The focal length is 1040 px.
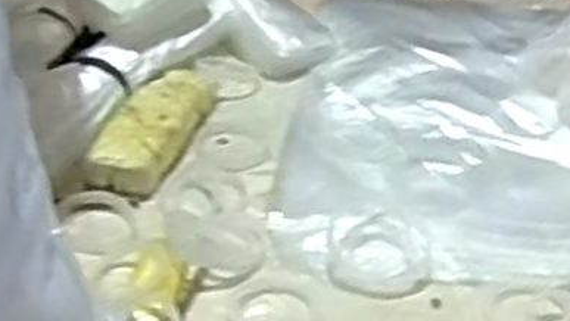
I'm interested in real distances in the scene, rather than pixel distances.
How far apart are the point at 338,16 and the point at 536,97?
0.708 ft

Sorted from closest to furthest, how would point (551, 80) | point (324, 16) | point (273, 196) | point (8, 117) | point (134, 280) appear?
point (8, 117) → point (134, 280) → point (273, 196) → point (551, 80) → point (324, 16)

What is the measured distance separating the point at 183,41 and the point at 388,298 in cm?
34.0

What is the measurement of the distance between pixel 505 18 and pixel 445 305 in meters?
0.416

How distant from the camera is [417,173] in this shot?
813 mm

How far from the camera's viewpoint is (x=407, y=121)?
89.2 centimetres

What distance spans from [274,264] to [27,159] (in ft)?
0.977

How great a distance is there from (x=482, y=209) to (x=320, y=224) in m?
0.125

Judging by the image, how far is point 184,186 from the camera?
32.39 inches

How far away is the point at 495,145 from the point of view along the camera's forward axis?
86.0 cm

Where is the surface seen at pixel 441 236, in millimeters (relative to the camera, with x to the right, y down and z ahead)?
(114, 56, 758)

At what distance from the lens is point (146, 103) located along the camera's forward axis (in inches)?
34.35

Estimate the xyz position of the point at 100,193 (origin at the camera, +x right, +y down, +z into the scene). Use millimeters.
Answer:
(-141, 26, 808)

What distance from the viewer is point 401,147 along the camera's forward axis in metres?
0.843

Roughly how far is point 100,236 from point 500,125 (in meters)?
0.348

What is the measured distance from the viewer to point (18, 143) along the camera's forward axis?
18.57 inches

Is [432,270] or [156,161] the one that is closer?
[432,270]

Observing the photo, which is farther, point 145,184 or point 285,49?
point 285,49

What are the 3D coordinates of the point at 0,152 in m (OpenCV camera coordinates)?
(-0.120, -0.003, 0.445)

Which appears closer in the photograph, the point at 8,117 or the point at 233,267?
the point at 8,117

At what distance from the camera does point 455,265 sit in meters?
0.745

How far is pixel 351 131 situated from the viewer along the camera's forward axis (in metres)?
0.871

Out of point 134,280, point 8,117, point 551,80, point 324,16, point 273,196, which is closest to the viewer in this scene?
point 8,117
